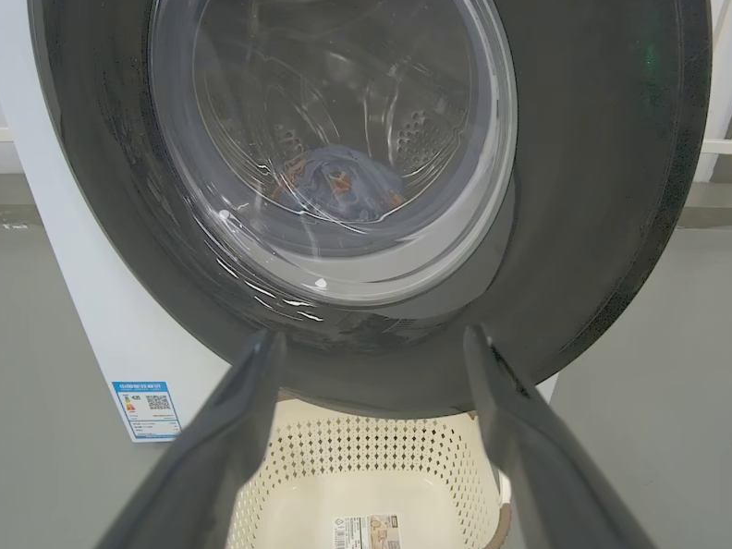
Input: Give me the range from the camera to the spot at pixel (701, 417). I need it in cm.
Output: Approximately 68 centimeters
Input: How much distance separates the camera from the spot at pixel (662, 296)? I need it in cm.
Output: Approximately 98 centimeters
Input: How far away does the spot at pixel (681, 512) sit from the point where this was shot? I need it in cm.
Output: Approximately 54 centimeters
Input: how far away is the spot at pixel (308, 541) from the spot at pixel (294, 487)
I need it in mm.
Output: Approximately 71 millimeters
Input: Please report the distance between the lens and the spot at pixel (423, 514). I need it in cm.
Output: Approximately 55 centimeters
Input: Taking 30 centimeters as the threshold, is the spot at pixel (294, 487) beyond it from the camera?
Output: Yes
